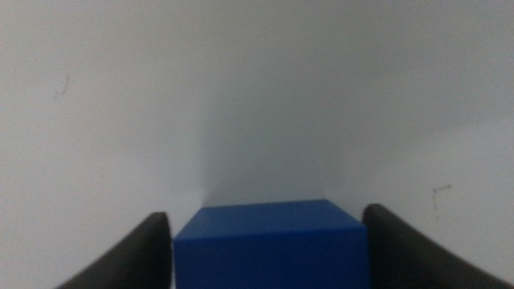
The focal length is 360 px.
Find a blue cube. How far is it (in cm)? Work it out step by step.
Position in the image: (290, 245)
Edges: (173, 244), (366, 244)
Size in the image = 366 − 173 = 193 px
Physical size ≈ 5.6 cm
Distance = focal length × physical size / size in the image = 360 × 5.6 / 193 = 10.4 cm
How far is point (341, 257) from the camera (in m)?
0.104
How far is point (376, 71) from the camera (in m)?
0.165
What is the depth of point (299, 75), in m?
0.166
